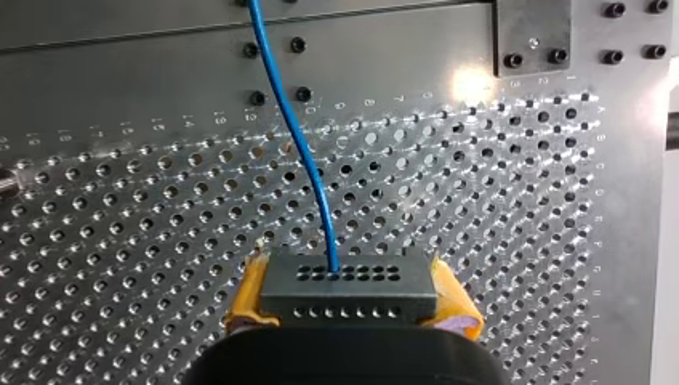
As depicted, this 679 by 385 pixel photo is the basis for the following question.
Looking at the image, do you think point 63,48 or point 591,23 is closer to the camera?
point 63,48

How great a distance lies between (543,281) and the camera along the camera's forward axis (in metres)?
0.369

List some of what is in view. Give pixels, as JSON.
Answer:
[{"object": "blue cable", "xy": [297, 127]}, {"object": "grey connector", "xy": [349, 278]}]

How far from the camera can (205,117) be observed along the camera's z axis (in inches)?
12.53

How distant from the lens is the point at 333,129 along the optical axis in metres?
0.327

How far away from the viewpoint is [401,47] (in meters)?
0.318

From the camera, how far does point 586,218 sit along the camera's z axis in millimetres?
358

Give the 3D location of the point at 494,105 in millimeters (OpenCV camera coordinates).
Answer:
(105, -69, 332)

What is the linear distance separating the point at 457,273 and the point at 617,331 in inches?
5.61

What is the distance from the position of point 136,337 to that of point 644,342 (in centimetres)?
39.3

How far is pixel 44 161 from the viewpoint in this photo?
31.6 cm

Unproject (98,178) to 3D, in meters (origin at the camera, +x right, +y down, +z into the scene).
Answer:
(-0.161, -0.018, 0.322)

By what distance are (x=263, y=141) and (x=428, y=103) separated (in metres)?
0.115

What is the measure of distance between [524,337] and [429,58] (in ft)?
0.736

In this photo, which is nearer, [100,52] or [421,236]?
[100,52]

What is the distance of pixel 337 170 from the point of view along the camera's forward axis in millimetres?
334

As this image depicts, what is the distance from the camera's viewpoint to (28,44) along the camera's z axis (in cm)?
29.9

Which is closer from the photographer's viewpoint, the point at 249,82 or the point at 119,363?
the point at 249,82
